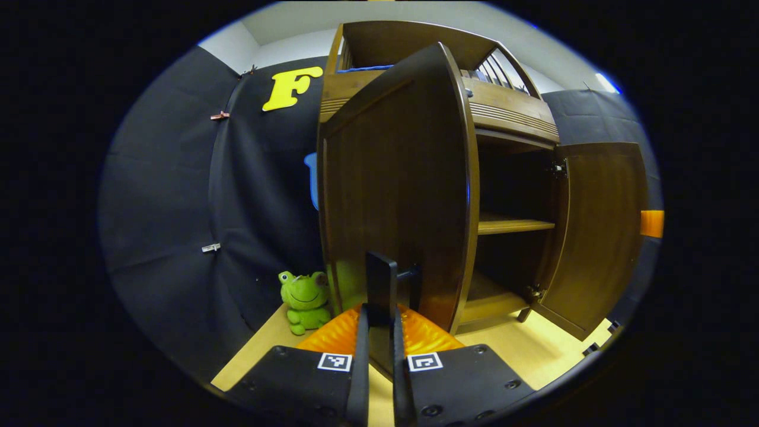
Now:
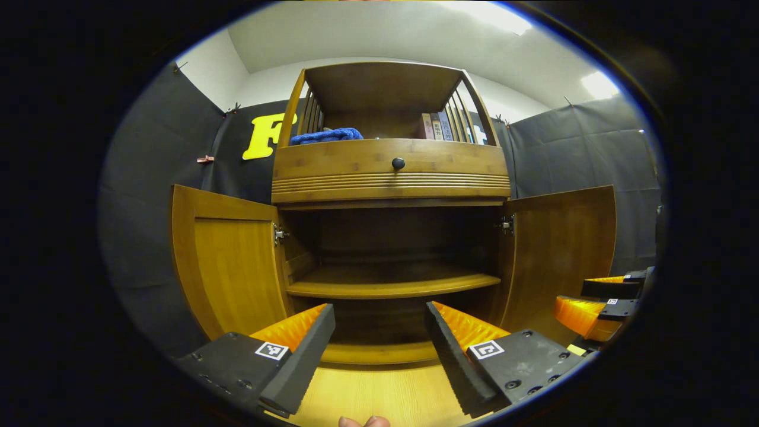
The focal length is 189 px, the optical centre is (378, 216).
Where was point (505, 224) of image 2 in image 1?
[558, 167]
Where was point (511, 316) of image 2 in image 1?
[565, 265]
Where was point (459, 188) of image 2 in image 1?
[519, 126]
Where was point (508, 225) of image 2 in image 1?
[561, 168]
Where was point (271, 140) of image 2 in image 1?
[296, 91]
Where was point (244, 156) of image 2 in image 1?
[264, 108]
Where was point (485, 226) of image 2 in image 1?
[532, 173]
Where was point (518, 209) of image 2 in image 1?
[568, 153]
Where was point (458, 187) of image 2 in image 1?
[518, 125]
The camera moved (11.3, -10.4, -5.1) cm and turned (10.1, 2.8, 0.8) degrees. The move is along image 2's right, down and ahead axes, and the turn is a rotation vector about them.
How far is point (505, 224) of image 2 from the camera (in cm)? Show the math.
Match in image 1: (558, 167)
Lens distortion: too large to triangulate
Depth by eye ≈ 36.9 cm
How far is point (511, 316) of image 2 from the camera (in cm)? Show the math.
Match in image 1: (565, 265)
Lens distortion: too large to triangulate
Depth by eye ≈ 30.5 cm
